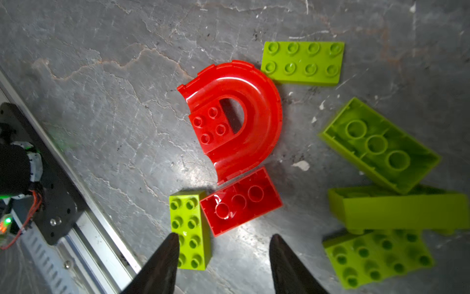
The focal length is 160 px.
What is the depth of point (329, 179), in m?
0.141
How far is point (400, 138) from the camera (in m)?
0.113
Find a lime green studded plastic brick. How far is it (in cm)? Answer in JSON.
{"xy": [299, 62], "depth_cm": 14.0}
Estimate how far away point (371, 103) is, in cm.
13.5
